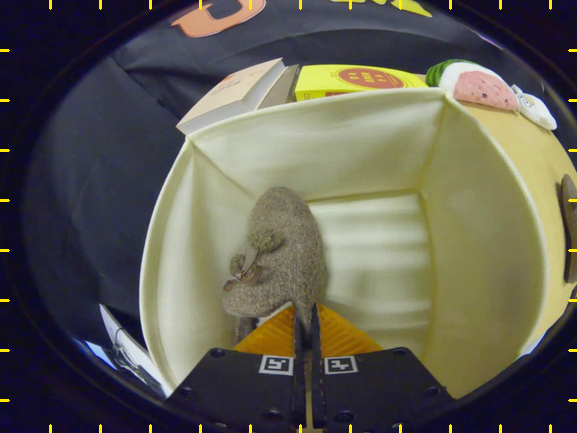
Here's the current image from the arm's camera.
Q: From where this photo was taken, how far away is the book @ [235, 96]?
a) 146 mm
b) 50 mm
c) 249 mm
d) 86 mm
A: c
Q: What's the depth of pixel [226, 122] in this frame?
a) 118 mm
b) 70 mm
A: a
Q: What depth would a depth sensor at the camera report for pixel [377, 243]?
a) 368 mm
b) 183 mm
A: b
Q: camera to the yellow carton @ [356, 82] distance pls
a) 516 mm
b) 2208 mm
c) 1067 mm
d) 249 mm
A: d
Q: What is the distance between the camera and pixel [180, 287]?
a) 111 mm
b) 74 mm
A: a
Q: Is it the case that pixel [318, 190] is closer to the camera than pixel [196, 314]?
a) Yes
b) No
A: b
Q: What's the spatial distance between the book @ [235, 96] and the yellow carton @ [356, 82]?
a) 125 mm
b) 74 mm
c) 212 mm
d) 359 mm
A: c
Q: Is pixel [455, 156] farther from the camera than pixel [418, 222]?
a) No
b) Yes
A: a
